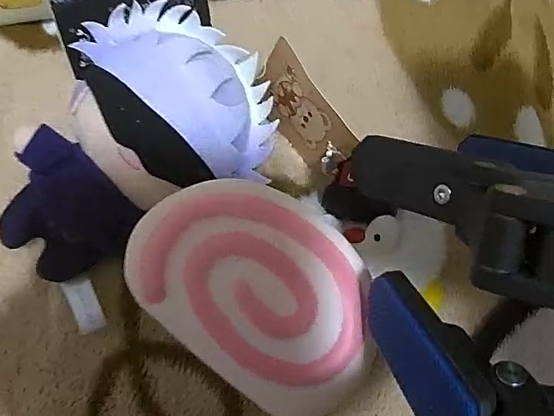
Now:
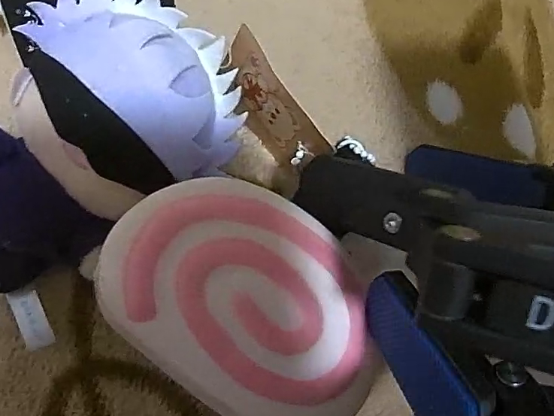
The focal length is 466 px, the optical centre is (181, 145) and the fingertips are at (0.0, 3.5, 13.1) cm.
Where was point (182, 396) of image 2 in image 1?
[215, 376]
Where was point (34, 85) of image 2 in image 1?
[91, 95]
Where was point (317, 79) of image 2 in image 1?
[341, 88]
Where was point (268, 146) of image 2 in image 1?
[298, 148]
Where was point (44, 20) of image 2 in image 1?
[97, 38]
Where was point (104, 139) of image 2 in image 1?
[154, 143]
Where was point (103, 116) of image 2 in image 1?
[153, 122]
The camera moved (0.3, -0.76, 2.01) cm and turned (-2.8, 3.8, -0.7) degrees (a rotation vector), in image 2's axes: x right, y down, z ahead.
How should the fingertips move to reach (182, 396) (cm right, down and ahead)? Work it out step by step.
In image 1: (215, 376)
Lens distortion: too large to triangulate
Depth by eye ≈ 14.2 cm
Right of the camera ≈ 0.0 cm
Down from the camera ≈ 8.5 cm
From the fingertips = (right, down, depth) − fingertips = (0.0, 8.5, 14.2) − (0.0, 3.5, 13.1) = (0.0, 5.0, 1.1) cm
If I closed now, would that point be between the fingertips? no
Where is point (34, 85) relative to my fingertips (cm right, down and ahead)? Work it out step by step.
In image 1: (91, 95)
Lens distortion: too large to triangulate
Depth by eye ≈ 14.0 cm
Right of the camera ≈ -4.6 cm
Down from the camera ≈ -1.9 cm
From the fingertips = (right, down, depth) − fingertips = (-4.6, -1.9, 14.0) − (0.0, 3.5, 13.1) = (-4.6, -5.4, 0.9) cm
If I closed now, would that point be between the fingertips? no
